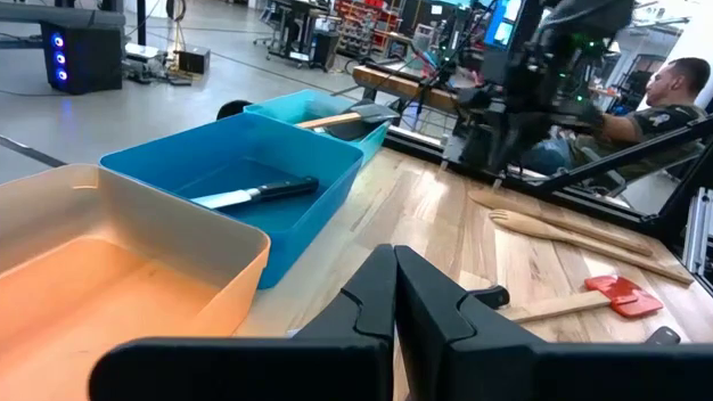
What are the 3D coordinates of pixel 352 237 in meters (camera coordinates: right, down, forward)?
(-0.005, 0.043, 0.432)

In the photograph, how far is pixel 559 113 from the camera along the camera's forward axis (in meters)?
0.409

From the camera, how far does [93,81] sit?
9.919ft

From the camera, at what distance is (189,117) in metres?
3.030

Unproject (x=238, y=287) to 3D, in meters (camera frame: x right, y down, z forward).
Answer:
(-0.078, 0.058, 0.245)

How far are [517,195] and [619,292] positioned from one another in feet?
0.892

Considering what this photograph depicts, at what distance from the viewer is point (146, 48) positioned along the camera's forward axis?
3622mm

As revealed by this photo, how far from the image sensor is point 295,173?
0.541 metres

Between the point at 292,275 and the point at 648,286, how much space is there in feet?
1.589

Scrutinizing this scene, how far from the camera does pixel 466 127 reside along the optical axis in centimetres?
75.4

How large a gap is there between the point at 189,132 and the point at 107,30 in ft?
11.142

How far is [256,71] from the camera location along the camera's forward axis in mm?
4837

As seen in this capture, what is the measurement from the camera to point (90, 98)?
115.39 inches

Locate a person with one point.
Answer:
[664, 92]

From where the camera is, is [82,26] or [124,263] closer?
[124,263]

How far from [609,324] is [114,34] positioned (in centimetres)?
380.7

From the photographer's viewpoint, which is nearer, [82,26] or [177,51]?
[82,26]

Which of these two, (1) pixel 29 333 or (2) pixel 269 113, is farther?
(2) pixel 269 113
